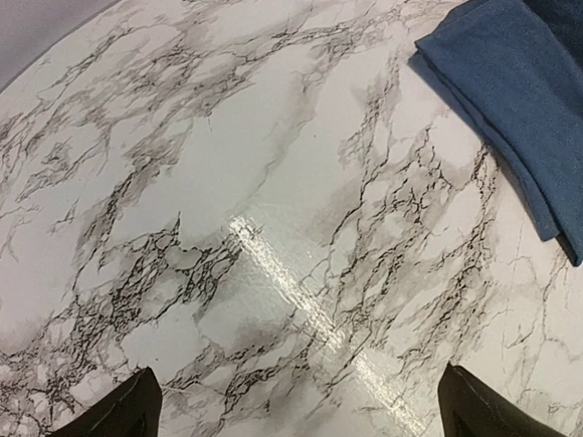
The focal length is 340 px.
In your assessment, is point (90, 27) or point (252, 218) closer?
point (252, 218)

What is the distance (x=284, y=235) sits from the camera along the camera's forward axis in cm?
22.0

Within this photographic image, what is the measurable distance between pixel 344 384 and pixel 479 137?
0.703ft

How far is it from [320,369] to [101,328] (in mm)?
150

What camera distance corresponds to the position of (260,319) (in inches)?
8.03

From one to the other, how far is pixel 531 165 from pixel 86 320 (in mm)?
354

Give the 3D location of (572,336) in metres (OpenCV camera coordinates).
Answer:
(0.221, 0.093, 0.193)

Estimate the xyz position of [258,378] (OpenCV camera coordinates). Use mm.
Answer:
(-20, 98, 193)

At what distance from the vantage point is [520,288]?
20.6 centimetres

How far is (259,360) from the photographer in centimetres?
19.7

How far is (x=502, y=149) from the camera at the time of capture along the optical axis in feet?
0.77

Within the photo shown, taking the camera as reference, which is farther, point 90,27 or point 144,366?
point 90,27

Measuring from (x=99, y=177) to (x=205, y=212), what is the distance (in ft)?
0.32

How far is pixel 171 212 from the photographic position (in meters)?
0.23

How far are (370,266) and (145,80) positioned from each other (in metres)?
0.24

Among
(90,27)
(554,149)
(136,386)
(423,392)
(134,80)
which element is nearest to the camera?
(136,386)

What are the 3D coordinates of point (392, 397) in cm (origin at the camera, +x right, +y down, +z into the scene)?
(6.3, 11.3, 18.8)

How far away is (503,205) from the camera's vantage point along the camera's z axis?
225 millimetres

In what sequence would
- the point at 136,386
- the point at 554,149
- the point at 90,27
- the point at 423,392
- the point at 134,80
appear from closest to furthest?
1. the point at 136,386
2. the point at 423,392
3. the point at 554,149
4. the point at 134,80
5. the point at 90,27

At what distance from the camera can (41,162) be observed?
240mm

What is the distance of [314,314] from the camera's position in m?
0.20

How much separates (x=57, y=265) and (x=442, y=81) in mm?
345

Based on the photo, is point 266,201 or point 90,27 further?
point 90,27
